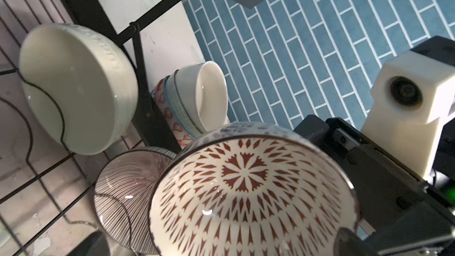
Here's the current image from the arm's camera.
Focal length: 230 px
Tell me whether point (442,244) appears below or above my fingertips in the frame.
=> Below
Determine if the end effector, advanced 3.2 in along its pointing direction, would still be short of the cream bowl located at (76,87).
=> Yes
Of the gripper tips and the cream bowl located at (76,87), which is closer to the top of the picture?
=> The cream bowl located at (76,87)
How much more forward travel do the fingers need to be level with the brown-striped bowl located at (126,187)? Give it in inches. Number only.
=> 5.4
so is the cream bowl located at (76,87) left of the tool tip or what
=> Yes
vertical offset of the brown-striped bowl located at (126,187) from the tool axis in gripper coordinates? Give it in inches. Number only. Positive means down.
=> 4.3
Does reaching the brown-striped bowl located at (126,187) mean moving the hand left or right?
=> left
